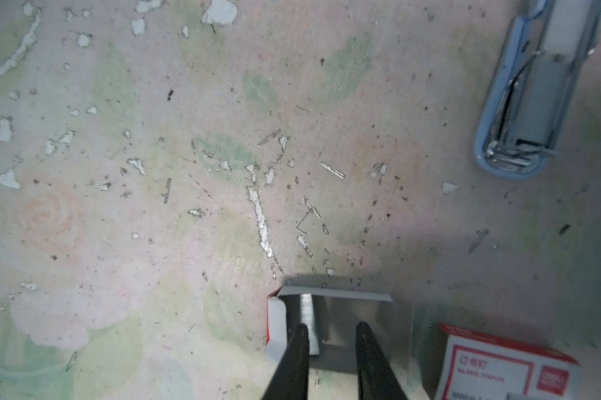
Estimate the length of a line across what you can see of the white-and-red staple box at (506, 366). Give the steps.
True span ≈ 5.2 cm
Edges: (442, 362), (581, 372)
Apparent span = √((581 − 442)² + (372 − 362)²) = 139 px
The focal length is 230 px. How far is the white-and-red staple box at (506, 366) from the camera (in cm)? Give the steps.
Distance from the camera = focal length × true span / apparent span = 230 × 5.2 / 139 = 8.6 cm
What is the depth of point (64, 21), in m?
0.12
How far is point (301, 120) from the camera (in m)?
0.11
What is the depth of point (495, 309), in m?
0.10
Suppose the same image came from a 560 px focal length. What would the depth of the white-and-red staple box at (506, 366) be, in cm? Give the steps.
Distance from the camera = focal length × true span / apparent span = 560 × 5.2 / 139 = 20.9 cm
